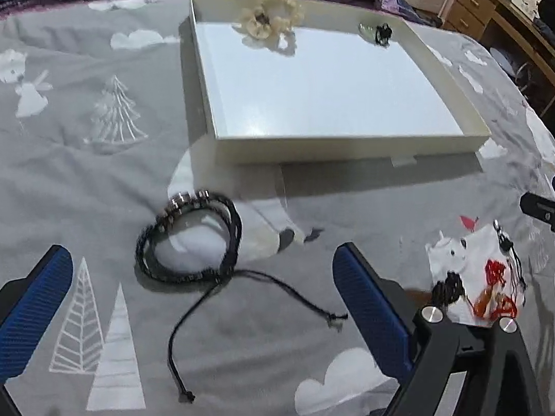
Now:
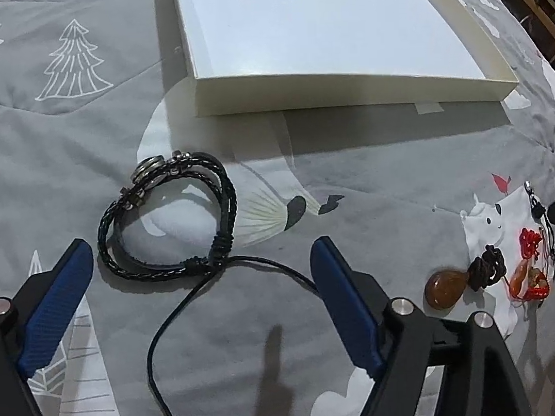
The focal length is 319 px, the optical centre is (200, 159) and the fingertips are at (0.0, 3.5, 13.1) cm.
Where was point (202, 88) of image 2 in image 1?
[220, 145]
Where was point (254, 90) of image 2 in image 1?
[261, 148]
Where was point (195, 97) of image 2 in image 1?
[214, 151]
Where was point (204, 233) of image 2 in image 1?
[216, 251]
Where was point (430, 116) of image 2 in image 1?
[405, 167]
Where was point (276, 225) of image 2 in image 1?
[270, 248]
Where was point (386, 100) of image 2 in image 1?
[369, 156]
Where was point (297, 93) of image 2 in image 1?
[293, 150]
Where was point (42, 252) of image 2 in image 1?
[88, 259]
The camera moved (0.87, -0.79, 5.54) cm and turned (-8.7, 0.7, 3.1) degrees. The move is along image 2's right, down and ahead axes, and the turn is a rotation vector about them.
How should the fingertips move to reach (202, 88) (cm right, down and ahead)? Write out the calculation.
Match in image 1: (220, 145)
Lens distortion: small
Without the rotation = (220, 145) rotated by (8.7, -0.7, -3.1) degrees = (214, 95)
Shift in x = 214 - 202 = 12 px
Pixels from centre = 214 - 200 = 14 px
Depth = (focal length * move right - pixels from centre * move ahead) / shift = (319 * 0.87 - 14 * 5.54) / 12 = (277.53 - 77.56) / 12 = 199.97 / 12 = 16.7 cm
Right of the camera = (x - centre x) * depth / focal length = (202 - 200) * 16.7 / 319 = 0.1 cm
Down from the camera = (y - centre y) * depth / focal length = (88 - 159) * 16.7 / 319 = -3.7 cm
From the fingertips = (right, down, depth) - fingertips = (0.1, -3.7, 16.7) - (0.0, 3.5, 13.1) = (0.1, -7.2, 3.6) cm
Would the fingertips close on that exact spot? no
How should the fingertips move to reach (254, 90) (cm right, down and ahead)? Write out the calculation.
Match in image 1: (261, 148)
Lens distortion: small
Without the rotation = (261, 148) rotated by (8.7, -0.7, -3.1) degrees = (256, 96)
Shift in y = 96 - 90 = 6 px, too small to triangulate
Depth ≈ 16.7 cm
Right of the camera = (x - centre x) * depth / focal length = (254 - 200) * 16.7 / 319 = 2.8 cm
Down from the camera = (y - centre y) * depth / focal length = (90 - 159) * 16.7 / 319 = -3.6 cm
From the fingertips = (right, down, depth) - fingertips = (2.8, -3.6, 16.7) - (0.0, 3.5, 13.1) = (2.8, -7.1, 3.6) cm
Would the fingertips close on that exact spot? no
